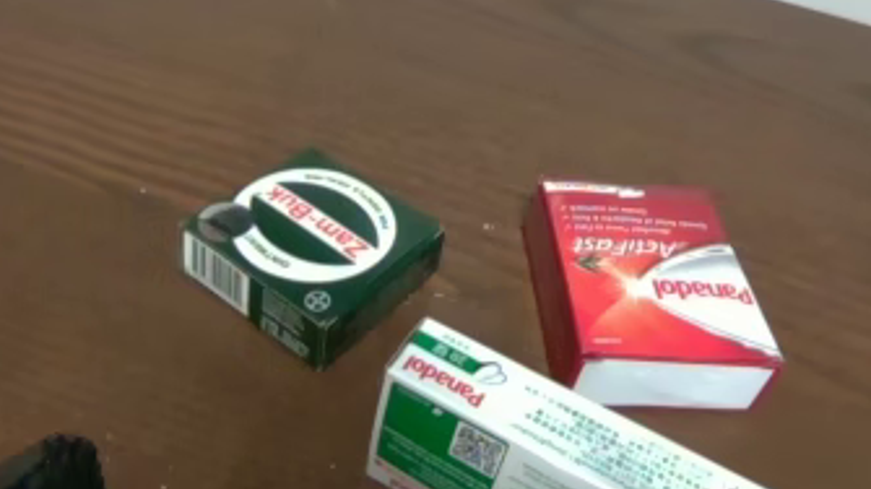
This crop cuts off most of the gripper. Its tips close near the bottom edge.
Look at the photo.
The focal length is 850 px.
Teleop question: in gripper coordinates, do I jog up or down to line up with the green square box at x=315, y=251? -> down
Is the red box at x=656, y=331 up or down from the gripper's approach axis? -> down
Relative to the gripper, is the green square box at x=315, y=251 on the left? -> Yep.
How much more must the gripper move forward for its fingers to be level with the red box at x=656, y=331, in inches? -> 6.2
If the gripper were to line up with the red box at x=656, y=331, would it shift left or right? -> right
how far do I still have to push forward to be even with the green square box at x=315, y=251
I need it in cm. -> 17.0
